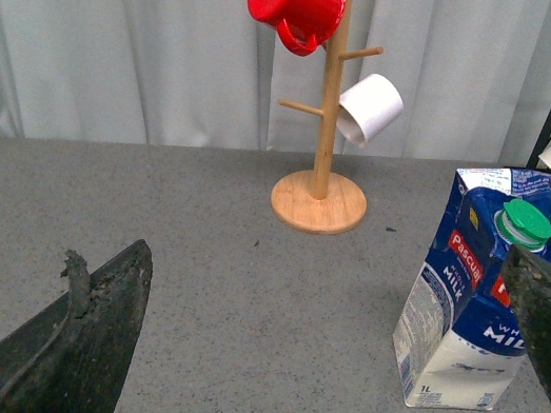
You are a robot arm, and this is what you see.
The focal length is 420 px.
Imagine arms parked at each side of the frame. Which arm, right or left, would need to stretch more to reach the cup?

Left.

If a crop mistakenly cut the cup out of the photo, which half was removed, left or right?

Right.

